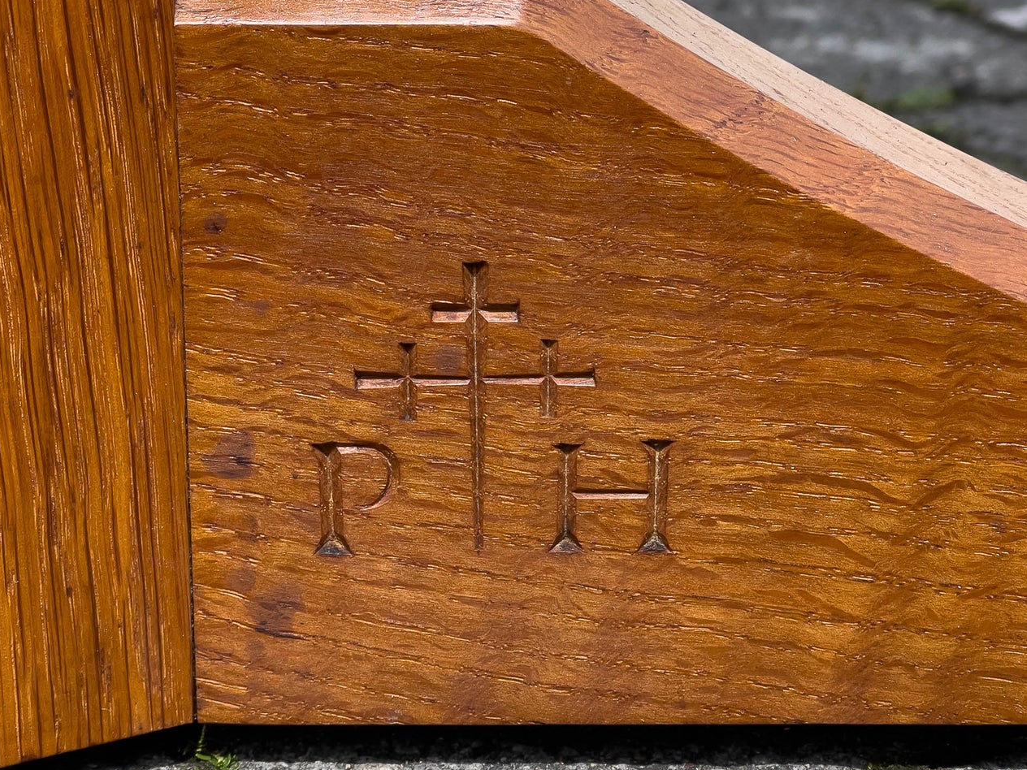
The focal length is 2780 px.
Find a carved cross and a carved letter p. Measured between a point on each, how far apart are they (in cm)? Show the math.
Carved cross: at (473, 373), depth: about 46.7 cm
Carved letter p: at (335, 494), depth: about 47.5 cm
Difference in the image plane: about 3.1 cm
Depth difference = 47.5 - 46.7 = 0.8 cm
Straight-line distance = sqrt(difference in the image plane^2 + depth difference^2) = sqrt(3.1^2 + 0.8^2) = 3.2 cm
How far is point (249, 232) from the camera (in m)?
0.457
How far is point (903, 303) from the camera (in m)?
0.461
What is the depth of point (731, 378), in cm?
46.6
